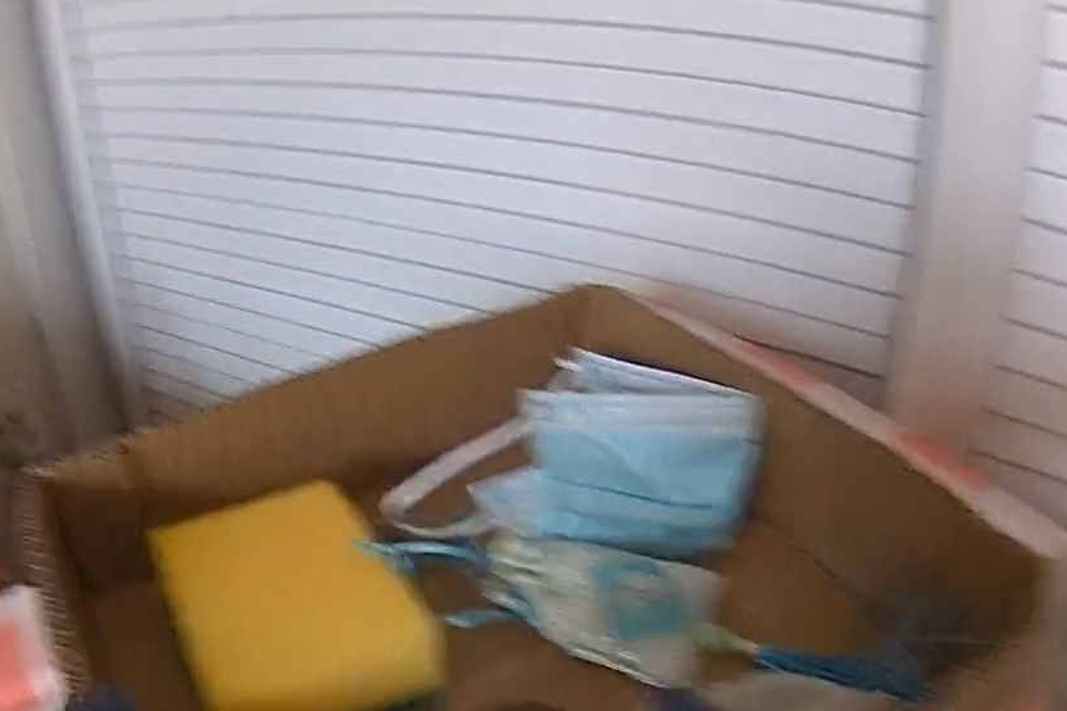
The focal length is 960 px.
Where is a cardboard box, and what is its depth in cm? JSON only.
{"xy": [849, 524], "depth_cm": 30.0}
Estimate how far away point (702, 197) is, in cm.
49.1
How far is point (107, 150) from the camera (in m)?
0.819
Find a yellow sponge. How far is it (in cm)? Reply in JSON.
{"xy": [300, 629], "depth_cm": 27.8}
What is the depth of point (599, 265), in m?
0.559
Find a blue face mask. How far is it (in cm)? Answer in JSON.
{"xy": [643, 461], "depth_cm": 32.4}
